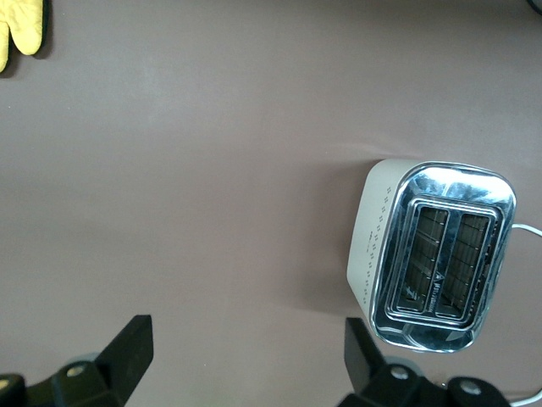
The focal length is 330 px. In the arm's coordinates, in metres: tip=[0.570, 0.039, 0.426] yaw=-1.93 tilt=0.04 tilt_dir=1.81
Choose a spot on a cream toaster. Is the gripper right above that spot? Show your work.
Cream toaster: at (441, 254)
Where the gripper would land: (272, 205)
Offset right in the image ≈ 0.216 m
Offset up in the image ≈ -0.041 m
Image right, in the arm's axes = (cos(yaw), sin(yaw)) = (cos(-1.93), sin(-1.93)) = (-0.352, -0.936)
Image up, in the arm's axes = (-sin(yaw), cos(yaw)) = (0.936, -0.352)
Move = offset right * image right + offset up * image up = 0.216 * (-0.352, -0.936) + (-0.041) * (0.936, -0.352) = (-0.114, -0.188) m
Target = tip + move = (0.570, 0.039) + (-0.114, -0.188) = (0.456, -0.149) m
Distance to move = sqrt((-0.114)^2 + (-0.188)^2) = 0.220 m
Lined up (within 0.02 m)? 0.220 >= 0.02, so no
